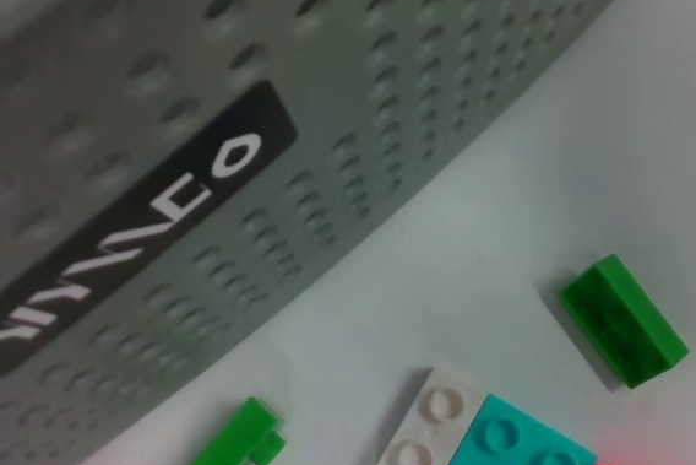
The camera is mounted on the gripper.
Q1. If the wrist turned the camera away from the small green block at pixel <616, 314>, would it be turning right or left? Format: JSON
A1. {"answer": "left"}

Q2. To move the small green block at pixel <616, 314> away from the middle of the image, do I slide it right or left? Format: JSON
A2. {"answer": "right"}

